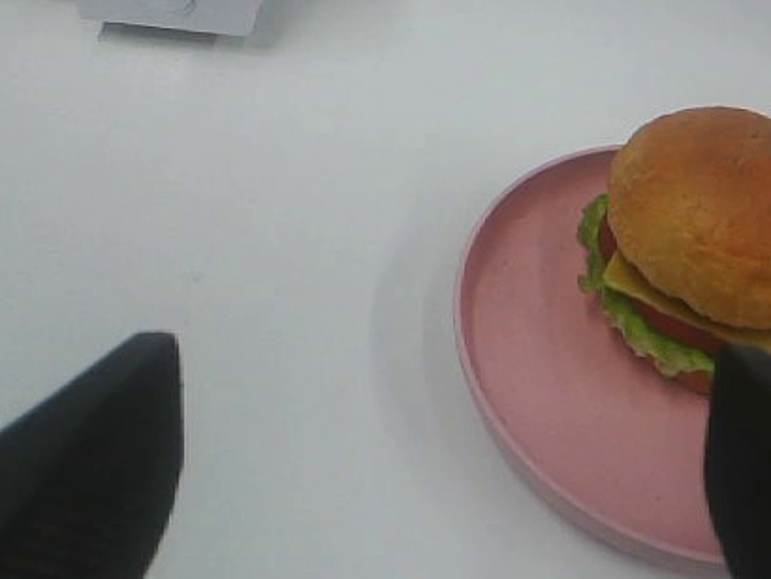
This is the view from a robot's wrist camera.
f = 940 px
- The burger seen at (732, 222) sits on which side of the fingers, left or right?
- right
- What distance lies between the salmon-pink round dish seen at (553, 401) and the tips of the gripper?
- 0.269 m
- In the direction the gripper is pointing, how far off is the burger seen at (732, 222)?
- 0.213 m
